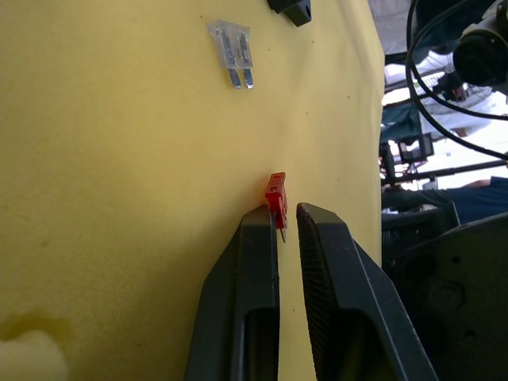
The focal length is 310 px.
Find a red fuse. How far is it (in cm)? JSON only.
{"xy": [276, 194], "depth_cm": 10.0}
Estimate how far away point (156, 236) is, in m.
0.070
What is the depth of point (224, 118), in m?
0.098
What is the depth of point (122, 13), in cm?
7.3
